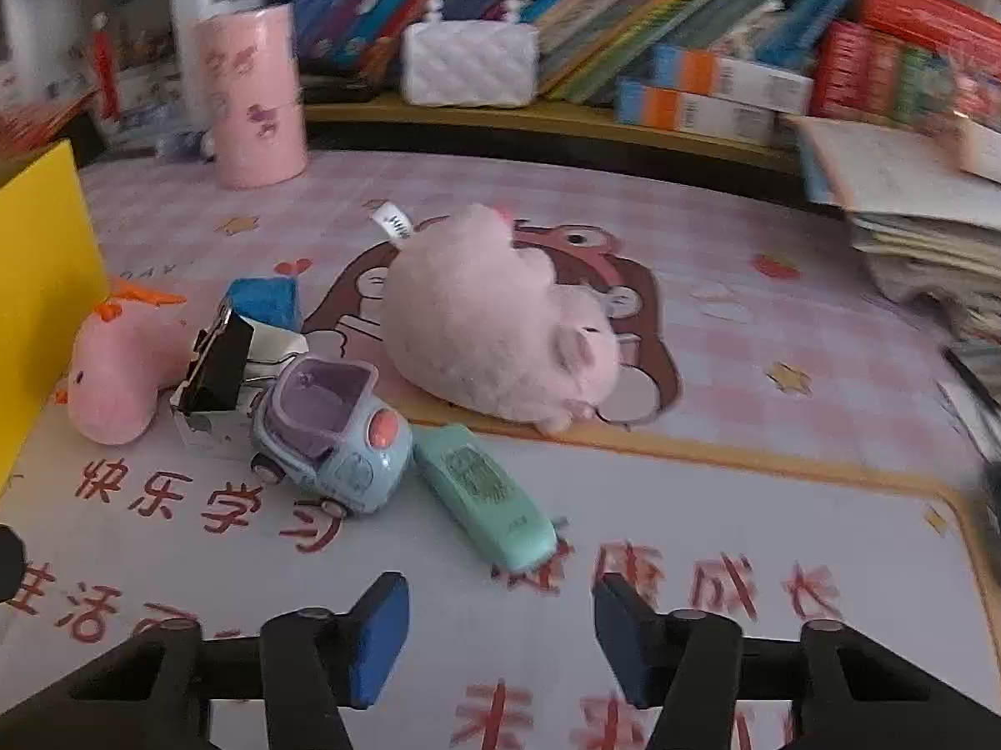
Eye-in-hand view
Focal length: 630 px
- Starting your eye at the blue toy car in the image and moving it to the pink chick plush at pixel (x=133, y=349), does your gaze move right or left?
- Left.
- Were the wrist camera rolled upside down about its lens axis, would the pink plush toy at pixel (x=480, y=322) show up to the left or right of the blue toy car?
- Left.
